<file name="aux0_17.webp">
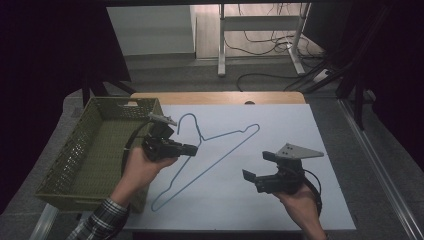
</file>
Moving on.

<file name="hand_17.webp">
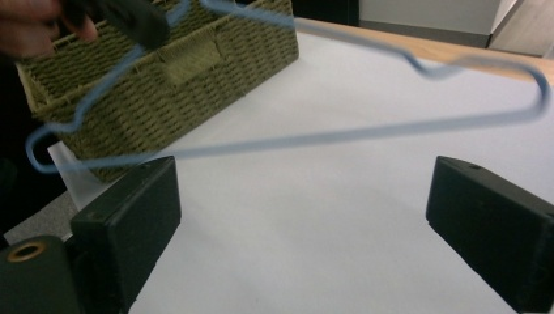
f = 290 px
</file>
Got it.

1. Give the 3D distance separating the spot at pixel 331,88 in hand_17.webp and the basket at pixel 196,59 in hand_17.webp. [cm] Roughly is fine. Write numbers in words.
Twenty centimetres
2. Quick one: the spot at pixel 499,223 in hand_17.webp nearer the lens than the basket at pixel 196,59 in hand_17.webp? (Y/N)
Y
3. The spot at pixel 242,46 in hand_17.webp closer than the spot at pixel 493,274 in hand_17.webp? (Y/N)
N
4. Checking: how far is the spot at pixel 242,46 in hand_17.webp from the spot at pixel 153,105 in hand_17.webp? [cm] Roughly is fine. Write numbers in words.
Sixteen centimetres
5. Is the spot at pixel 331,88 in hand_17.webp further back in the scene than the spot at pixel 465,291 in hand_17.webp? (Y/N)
Y
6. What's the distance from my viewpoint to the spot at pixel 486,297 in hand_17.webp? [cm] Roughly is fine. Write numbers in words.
Twenty-one centimetres
